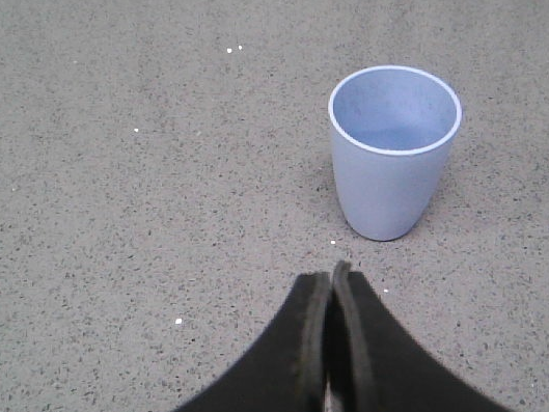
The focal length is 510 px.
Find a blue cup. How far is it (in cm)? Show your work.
Pixel: (395, 115)
Opposite edges: (353, 228), (410, 67)
Size in the image = √((410 - 353)² + (228 - 67)²) = 171 px
Real size ≈ 11.6 cm
Depth = focal length × real size / size in the image = 510 × 11.6 / 171 = 34.6 cm
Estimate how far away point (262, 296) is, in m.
0.34
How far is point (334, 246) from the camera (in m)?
0.36
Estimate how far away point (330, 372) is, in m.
0.11
